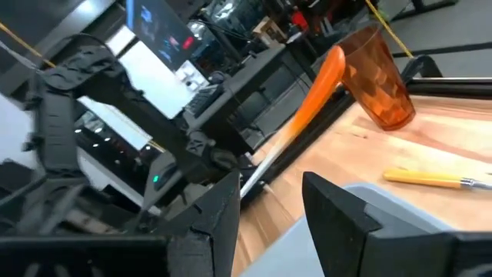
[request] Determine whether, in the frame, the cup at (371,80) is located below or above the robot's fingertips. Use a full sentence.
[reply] The cup at (371,80) appears above the robot's fingertips in the frame.
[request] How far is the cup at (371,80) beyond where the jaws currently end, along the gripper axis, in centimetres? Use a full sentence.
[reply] In the pointing direction, the distance still to close between the jaws and the cup at (371,80) is 28.7 cm.
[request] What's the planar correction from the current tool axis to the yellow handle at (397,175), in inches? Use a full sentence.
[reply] The sideways and vertical offset from the gripper's axis to the yellow handle at (397,175) is 7.4 in to the right and 4.4 in down.
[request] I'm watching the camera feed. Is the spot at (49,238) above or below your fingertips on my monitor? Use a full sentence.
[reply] In the picture, the spot at (49,238) is below the fingertips.
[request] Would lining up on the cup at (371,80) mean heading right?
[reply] Yes
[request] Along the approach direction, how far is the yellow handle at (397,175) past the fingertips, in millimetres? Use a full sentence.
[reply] Only counting the approach direction, the yellow handle at (397,175) is forward of the fingertip plane by 204 mm.
